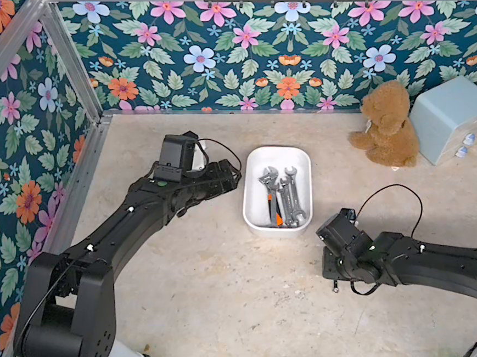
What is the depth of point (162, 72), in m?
1.155
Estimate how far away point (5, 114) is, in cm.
87.1
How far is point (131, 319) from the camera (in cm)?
85.4
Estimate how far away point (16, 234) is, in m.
0.906
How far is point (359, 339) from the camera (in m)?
0.827
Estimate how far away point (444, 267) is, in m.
0.547
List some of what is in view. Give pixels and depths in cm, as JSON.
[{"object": "orange-handled adjustable wrench", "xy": [269, 176], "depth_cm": 106.1}, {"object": "white plastic storage box", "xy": [255, 193], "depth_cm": 104.3}, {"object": "large silver open-end wrench", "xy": [297, 215], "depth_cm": 98.6}, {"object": "brown teddy bear", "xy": [389, 138], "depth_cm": 103.7}]
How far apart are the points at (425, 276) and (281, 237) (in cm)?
43.1
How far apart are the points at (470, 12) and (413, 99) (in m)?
0.254
